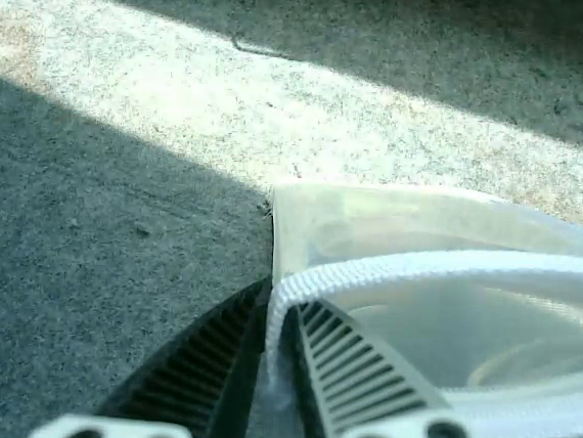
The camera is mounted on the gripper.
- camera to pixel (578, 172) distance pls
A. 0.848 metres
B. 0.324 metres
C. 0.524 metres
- B
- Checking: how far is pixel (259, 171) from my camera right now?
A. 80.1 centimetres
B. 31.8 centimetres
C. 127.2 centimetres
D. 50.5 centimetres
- B
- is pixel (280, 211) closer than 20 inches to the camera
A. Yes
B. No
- A
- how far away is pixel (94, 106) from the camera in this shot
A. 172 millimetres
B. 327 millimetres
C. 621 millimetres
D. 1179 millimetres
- B
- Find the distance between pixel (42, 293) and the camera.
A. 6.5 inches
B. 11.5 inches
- B
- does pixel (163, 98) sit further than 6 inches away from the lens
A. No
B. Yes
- B
